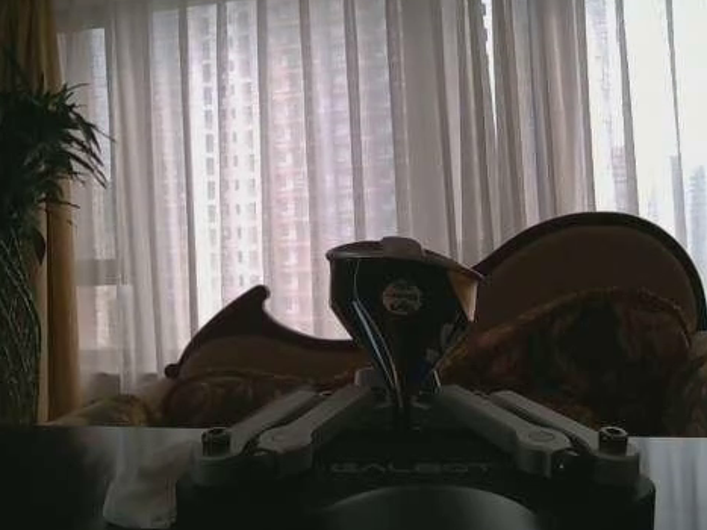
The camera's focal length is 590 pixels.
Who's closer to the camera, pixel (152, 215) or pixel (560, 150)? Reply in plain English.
Between pixel (152, 215) and pixel (560, 150), the one that comes first in depth is pixel (560, 150).

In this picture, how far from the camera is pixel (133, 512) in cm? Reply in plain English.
The depth at pixel (133, 512) is 42 cm.

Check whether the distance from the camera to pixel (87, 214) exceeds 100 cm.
yes

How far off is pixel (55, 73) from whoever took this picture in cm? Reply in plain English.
The camera is separated from pixel (55, 73) by 265 cm.

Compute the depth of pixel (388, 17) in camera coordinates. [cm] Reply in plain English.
The range from the camera to pixel (388, 17) is 241 cm.

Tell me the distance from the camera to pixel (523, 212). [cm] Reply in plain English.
The distance between the lens and pixel (523, 212) is 233 cm.

